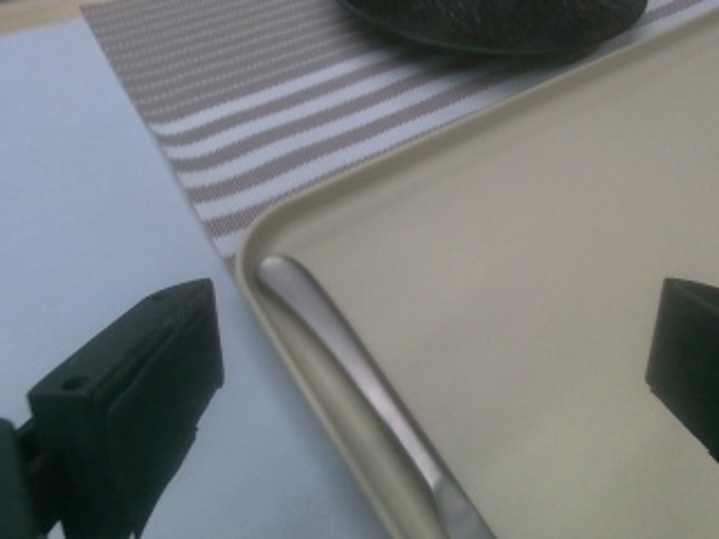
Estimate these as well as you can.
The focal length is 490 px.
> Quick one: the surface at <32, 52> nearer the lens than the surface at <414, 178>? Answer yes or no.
no
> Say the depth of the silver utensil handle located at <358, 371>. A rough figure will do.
7 in
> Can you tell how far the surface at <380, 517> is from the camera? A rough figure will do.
6 in
